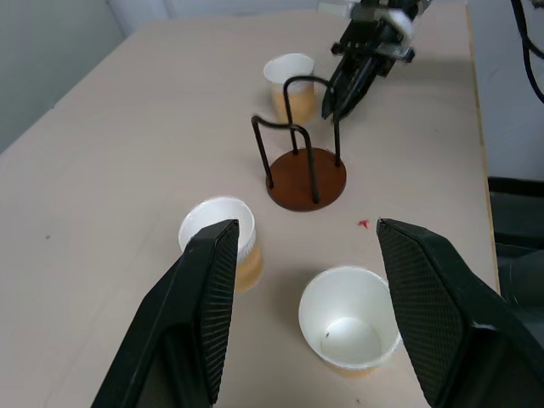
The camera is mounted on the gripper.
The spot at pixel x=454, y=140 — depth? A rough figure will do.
43 centimetres

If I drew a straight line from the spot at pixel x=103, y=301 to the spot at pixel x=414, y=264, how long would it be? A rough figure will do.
38 centimetres

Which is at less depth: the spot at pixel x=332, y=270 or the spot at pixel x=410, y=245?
the spot at pixel x=410, y=245

